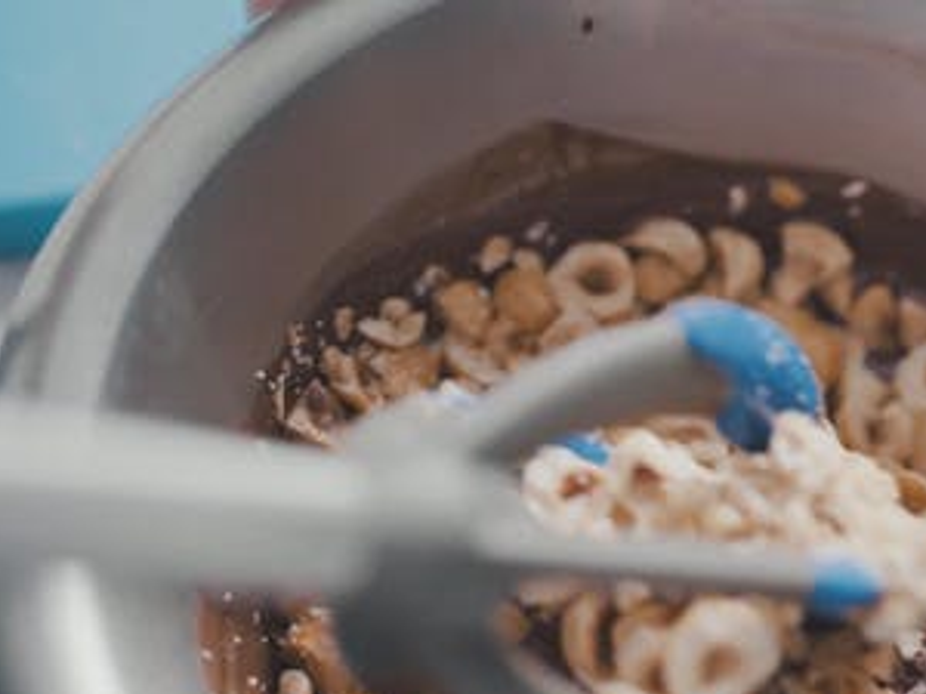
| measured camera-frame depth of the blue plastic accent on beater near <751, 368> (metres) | 0.348 |
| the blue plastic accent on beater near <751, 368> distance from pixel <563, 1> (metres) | 0.069 |
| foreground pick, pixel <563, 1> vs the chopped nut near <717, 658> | chopped nut near <717, 658> |
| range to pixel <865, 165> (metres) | 0.415 |
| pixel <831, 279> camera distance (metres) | 0.430 |
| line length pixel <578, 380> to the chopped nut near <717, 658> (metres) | 0.036 |
